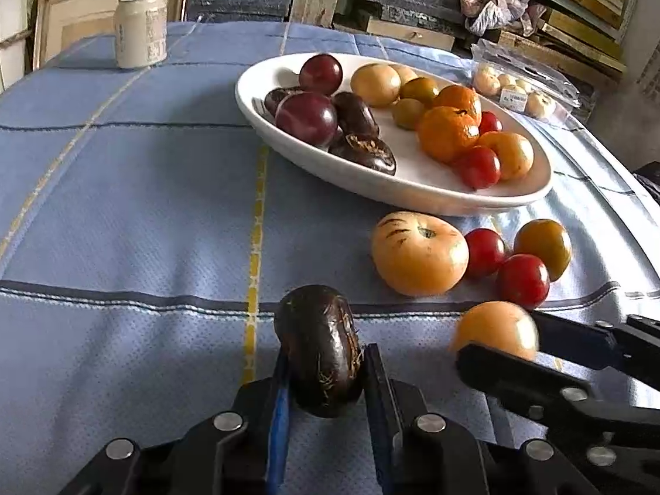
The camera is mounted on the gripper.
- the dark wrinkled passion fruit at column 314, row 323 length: 4.1 centimeters.
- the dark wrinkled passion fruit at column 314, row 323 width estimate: 2.2 centimeters.
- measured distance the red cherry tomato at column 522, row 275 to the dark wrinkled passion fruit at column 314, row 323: 12.3 centimeters.
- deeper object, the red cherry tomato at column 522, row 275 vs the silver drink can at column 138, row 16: The silver drink can.
